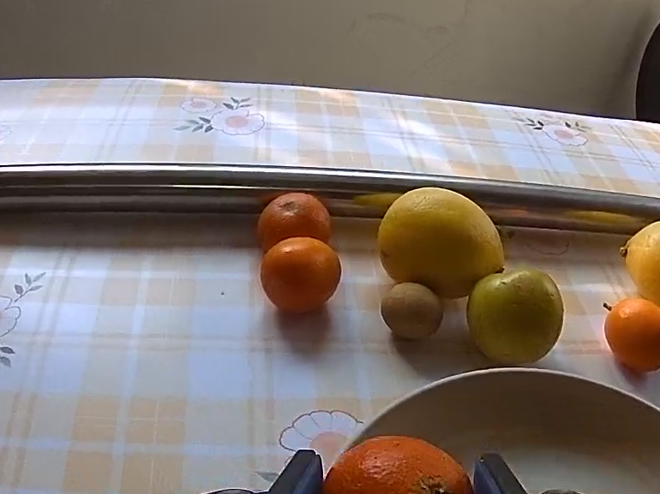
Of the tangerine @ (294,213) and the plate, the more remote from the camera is the tangerine.
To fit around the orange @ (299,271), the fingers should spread 1.5 inches.
